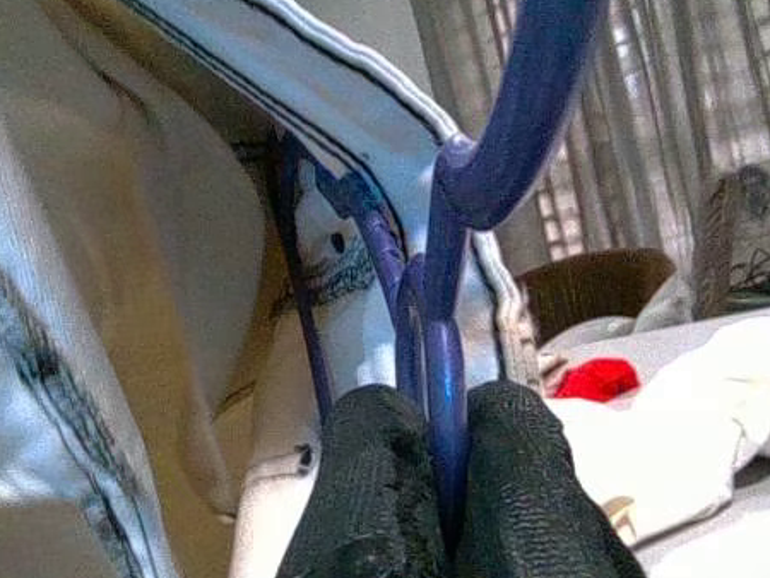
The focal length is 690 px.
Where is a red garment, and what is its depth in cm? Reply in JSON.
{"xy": [604, 378], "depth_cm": 66.7}
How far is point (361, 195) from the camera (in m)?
0.123
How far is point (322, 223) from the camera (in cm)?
15.5
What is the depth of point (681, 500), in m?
0.367
